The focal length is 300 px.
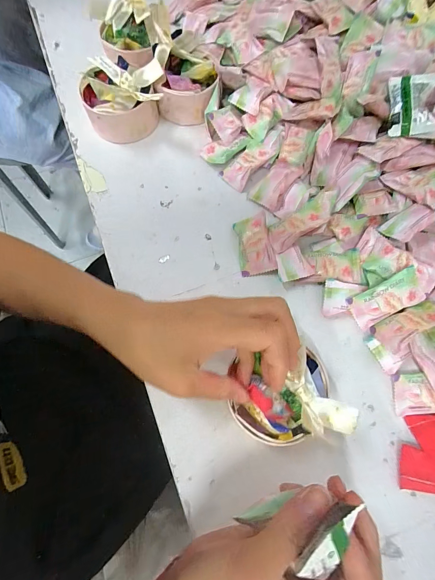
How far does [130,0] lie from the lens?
35.4 cm

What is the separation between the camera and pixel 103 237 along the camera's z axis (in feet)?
1.066

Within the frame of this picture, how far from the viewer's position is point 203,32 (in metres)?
0.409

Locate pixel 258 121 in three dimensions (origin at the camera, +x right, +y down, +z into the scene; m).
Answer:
(0.049, -0.201, 0.354)

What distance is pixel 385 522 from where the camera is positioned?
9.33 inches

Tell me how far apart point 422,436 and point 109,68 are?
0.489 metres

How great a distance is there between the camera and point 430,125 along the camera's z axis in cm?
29.9

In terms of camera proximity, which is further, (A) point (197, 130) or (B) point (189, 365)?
(A) point (197, 130)

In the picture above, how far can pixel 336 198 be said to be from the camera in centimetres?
31.4

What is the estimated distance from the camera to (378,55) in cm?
32.1

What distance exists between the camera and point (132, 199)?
347 millimetres

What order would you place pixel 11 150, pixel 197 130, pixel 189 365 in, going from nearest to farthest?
pixel 189 365, pixel 197 130, pixel 11 150

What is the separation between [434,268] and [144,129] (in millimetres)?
355

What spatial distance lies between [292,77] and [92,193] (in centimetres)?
26.9

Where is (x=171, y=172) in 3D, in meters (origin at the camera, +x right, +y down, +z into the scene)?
(-0.055, -0.140, 0.357)

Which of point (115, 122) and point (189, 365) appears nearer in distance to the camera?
point (189, 365)

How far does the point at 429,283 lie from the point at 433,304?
0.76 inches

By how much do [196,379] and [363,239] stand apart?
8.71 inches

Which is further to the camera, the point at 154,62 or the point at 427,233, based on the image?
the point at 154,62

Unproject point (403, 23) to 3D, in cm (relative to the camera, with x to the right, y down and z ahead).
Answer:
(21.7, -31.1, 34.5)

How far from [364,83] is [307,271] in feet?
0.744

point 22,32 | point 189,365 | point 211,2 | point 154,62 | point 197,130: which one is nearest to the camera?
point 189,365

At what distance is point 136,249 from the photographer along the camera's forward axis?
1.055 ft
